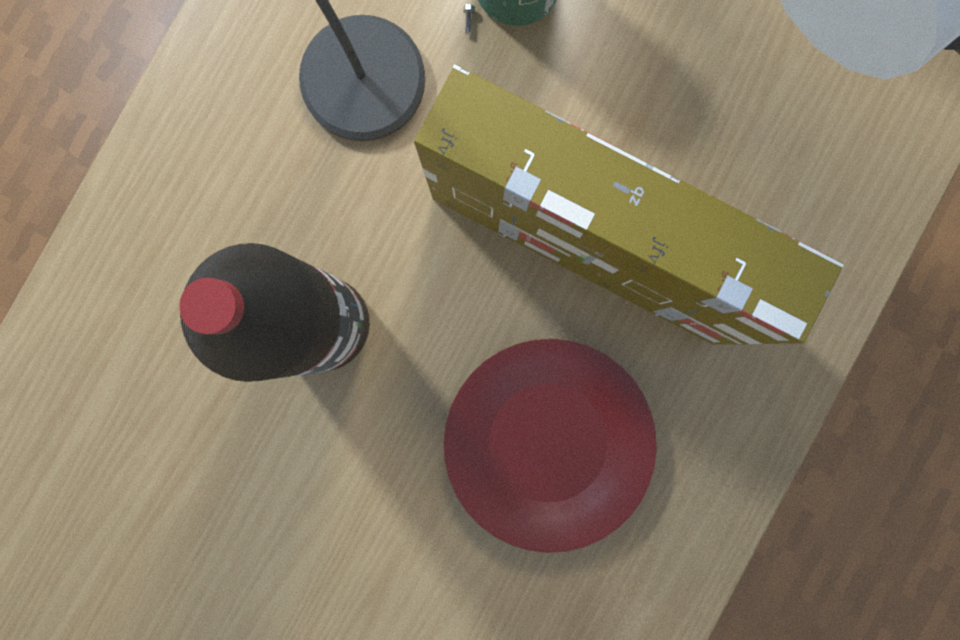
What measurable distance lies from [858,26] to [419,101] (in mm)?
443

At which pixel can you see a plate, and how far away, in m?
(550, 445), 0.734 m

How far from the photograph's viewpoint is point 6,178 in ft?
5.124

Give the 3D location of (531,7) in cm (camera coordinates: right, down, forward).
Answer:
(4.5, -27.4, 70.8)

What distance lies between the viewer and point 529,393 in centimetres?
73.5

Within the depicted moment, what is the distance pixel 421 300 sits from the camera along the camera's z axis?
0.743 m

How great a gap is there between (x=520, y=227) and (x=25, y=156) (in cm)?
131.4

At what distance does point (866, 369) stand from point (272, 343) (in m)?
1.374

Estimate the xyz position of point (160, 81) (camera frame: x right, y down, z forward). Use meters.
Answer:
(-0.297, -0.222, 0.750)

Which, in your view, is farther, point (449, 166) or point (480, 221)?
point (480, 221)

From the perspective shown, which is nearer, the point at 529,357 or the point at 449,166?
the point at 449,166

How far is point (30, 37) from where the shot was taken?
5.156ft

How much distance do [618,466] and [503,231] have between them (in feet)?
0.772

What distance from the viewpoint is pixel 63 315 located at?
2.436ft

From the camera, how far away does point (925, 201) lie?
0.745m

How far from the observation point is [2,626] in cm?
73.3

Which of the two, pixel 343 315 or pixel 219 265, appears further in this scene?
pixel 343 315

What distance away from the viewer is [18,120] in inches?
61.65
